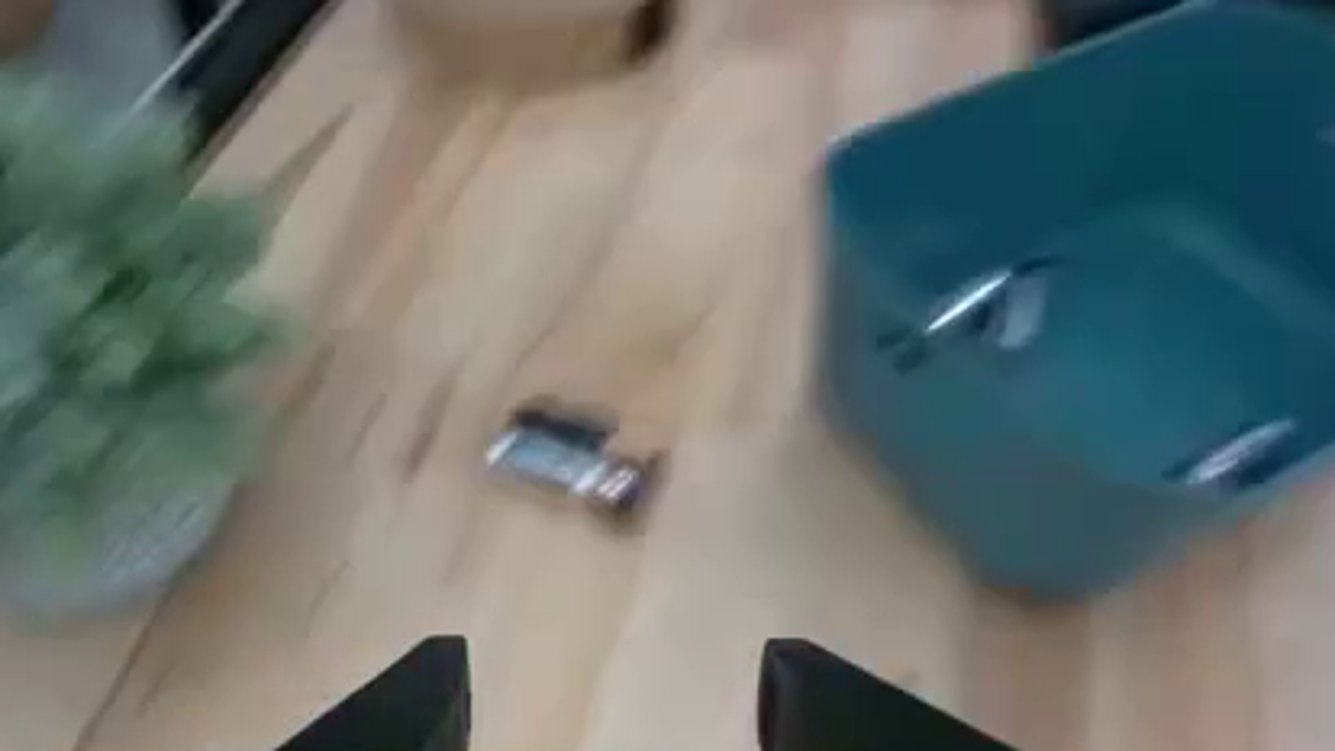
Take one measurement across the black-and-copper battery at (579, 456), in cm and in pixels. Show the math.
True size ≈ 4.9 cm
Edges: (508, 427), (654, 487)
Apparent size = √((654 − 508)² + (487 − 427)²) = 158 px
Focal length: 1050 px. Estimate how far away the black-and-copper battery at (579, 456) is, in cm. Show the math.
Distance = focal length × true size / apparent size = 1050 × 4.9 / 158 = 32.6 cm
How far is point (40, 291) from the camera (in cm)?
21.5
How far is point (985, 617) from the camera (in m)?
0.299
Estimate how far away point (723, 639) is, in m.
0.297
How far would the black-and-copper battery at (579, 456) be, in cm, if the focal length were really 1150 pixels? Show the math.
Distance = focal length × true size / apparent size = 1150 × 4.9 / 158 = 35.7 cm
